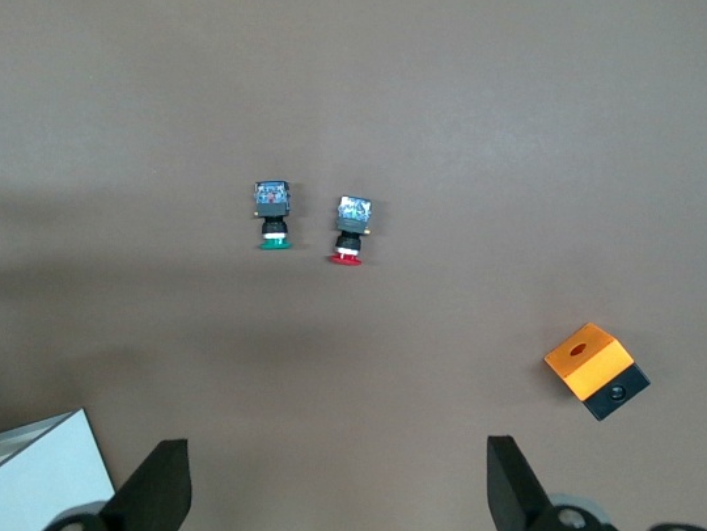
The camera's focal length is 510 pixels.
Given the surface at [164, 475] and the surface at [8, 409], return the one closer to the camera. The surface at [164, 475]
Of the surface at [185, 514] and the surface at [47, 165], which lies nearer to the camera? The surface at [185, 514]
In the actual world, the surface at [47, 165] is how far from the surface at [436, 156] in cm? 46.9 cm
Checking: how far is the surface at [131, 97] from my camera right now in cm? 60.2 cm
